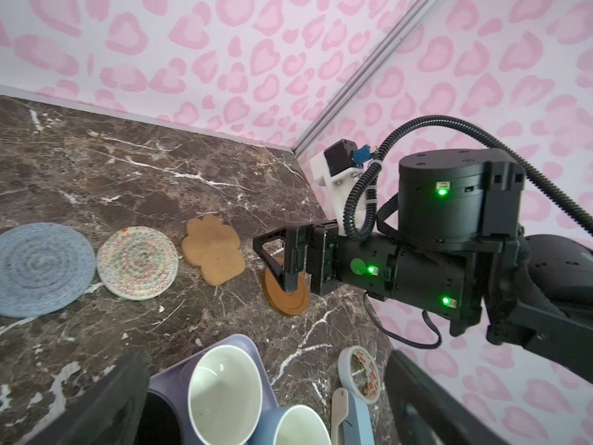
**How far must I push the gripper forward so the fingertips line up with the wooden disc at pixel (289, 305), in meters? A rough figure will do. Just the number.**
0.30

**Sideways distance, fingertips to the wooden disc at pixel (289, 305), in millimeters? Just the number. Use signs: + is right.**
+52

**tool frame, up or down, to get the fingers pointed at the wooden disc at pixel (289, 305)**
down

